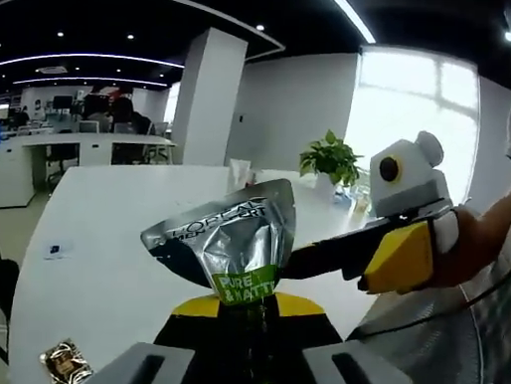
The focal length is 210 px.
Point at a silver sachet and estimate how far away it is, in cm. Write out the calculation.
Pixel: (234, 235)
Edges: (177, 274), (295, 225)
Span in pixels = sqrt((295 - 177)**2 + (274 - 225)**2) = 128 px
Real span ~ 7.0 cm
Depth = focal length * real span / span in pixels = 210 * 7.0 / 128 = 11.5 cm
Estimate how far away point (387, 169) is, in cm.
16.0
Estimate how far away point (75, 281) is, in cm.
23.9
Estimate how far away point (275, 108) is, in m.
3.17
